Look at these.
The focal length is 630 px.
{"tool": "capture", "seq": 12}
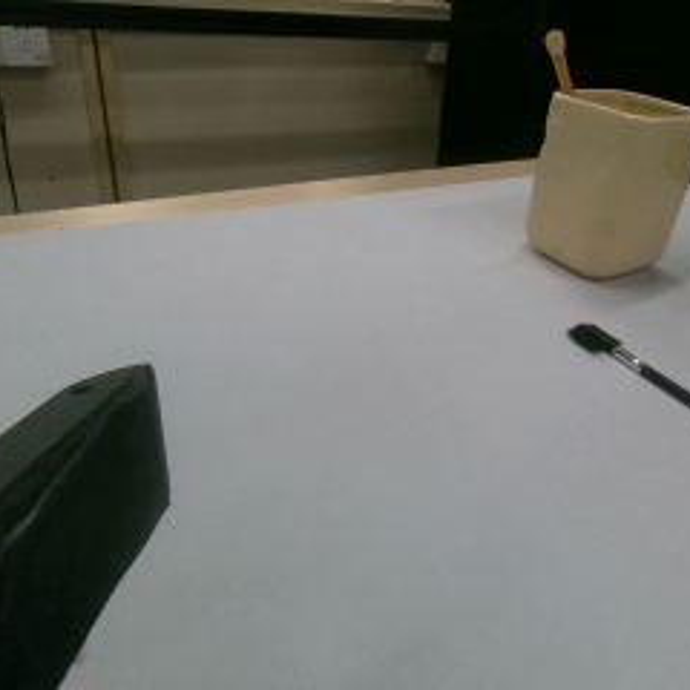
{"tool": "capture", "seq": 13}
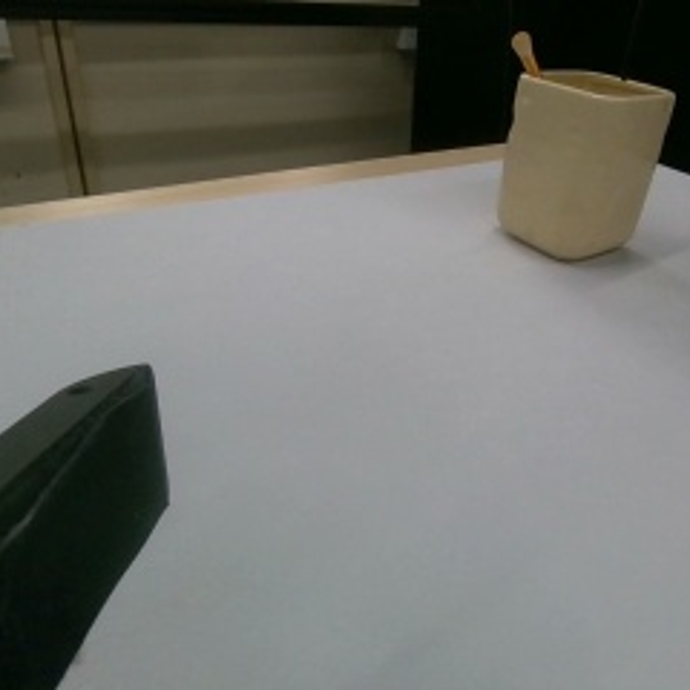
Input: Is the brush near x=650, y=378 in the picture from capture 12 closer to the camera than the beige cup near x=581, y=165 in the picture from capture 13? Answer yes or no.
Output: yes
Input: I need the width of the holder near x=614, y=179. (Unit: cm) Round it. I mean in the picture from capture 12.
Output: 10 cm
